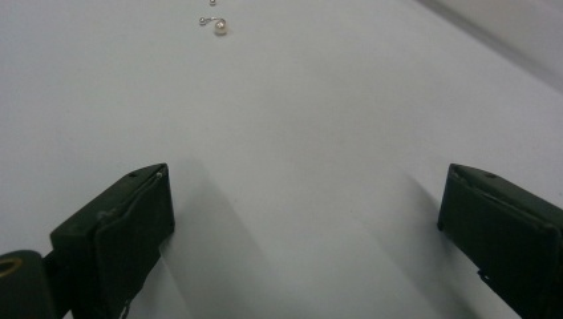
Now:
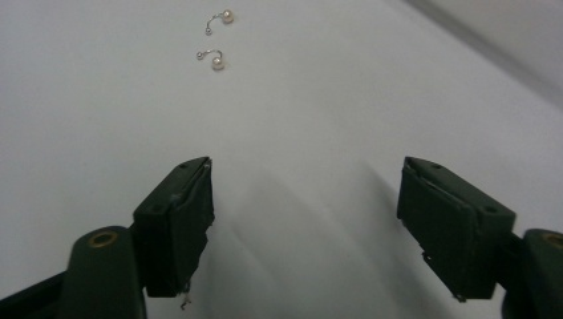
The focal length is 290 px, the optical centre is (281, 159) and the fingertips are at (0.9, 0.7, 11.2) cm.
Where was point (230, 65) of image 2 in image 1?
[233, 32]
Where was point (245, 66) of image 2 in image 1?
[248, 34]
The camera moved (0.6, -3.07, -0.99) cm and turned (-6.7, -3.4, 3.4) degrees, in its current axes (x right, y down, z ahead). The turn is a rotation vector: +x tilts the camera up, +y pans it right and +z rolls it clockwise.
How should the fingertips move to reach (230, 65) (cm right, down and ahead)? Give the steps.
In image 1: (233, 32)
Lens distortion: small
Without the rotation = (233, 32) rotated by (6.7, 3.4, -3.4) degrees = (239, -7)
Disparity in y = -7 - 65 = -72 px
Pixels from centre = -7 - 159 = -166 px
Depth = (focal length · move down - pixels from centre · move ahead) / disparity = (290 · (-3.07) - (-166) · (-0.99)) / (-72) = (-890.3 - 164.34) / (-72) = -1054.64 / (-72) = 14.6 cm
Right of the camera = (x - centre x) · depth / focal length = (230 - 281) · 14.6 / 290 = -2.6 cm
Down from the camera = (y - centre y) · depth / focal length = (65 - 159) · 14.6 / 290 = -4.7 cm
From the fingertips = (right, down, depth) - fingertips = (-2.6, -4.7, 14.6) - (0.9, 0.7, 11.2) = (-3.5, -5.4, 3.4) cm
Is that point where the fingertips would close? no
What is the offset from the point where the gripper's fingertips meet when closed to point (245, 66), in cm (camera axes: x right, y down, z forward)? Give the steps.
In image 1: (248, 34)
Lens distortion: small
Without the rotation = (248, 34) rotated by (6.7, 3.4, -3.4) degrees = (255, -6)
Disparity in y = -6 - 66 = -72 px
Pixels from centre = -6 - 159 = -165 px
Depth = (focal length · move down - pixels from centre · move ahead) / disparity = (290 · (-3.07) - (-165) · (-0.99)) / (-72) = (-890.3 - 163.35) / (-72) = -1053.65 / (-72) = 14.6 cm
Right of the camera = (x - centre x) · depth / focal length = (245 - 281) · 14.6 / 290 = -1.8 cm
Down from the camera = (y - centre y) · depth / focal length = (66 - 159) · 14.6 / 290 = -4.7 cm
From the fingertips = (right, down, depth) - fingertips = (-1.8, -4.7, 14.6) - (0.9, 0.7, 11.2) = (-2.7, -5.4, 3.4) cm
Is that point where the fingertips would close? no
